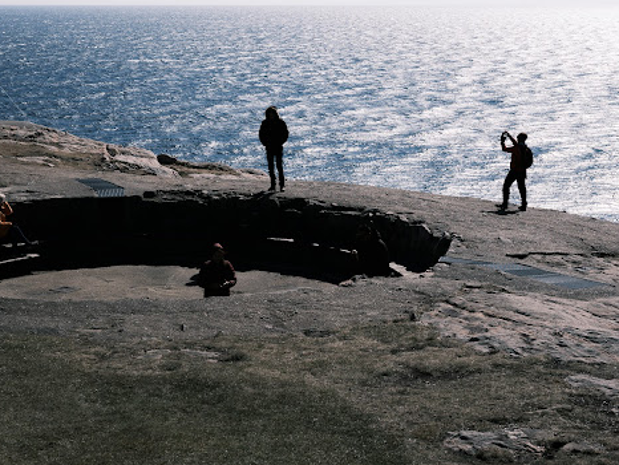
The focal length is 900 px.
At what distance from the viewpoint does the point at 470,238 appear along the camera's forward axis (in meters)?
15.3

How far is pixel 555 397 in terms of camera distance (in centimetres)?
809

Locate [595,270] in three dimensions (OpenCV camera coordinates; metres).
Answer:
(4.40, 0.58, 13.84)

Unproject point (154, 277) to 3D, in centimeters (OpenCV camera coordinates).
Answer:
(-280, 80, 1621)

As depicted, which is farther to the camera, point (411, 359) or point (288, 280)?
point (288, 280)

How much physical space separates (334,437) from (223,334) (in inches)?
119

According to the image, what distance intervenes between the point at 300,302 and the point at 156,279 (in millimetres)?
5286

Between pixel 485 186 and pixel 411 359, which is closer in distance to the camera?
pixel 411 359

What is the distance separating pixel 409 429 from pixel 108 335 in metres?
3.92

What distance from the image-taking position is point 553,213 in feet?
61.4

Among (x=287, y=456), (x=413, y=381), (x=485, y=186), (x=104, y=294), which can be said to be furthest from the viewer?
(x=485, y=186)

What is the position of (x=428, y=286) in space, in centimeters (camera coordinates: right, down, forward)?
(160, 72, 1206)

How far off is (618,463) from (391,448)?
5.66 feet

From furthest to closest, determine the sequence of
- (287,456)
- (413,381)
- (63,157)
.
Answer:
(63,157) → (413,381) → (287,456)

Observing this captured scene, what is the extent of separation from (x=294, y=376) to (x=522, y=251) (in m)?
7.12

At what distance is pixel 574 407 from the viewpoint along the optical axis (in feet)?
25.9

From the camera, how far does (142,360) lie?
905cm

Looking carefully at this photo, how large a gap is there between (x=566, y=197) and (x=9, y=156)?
58815 mm

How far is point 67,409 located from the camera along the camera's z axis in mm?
7825

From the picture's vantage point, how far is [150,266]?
17.0m

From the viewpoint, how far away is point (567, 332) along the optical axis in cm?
1009

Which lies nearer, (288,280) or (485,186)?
(288,280)

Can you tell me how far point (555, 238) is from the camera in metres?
15.8
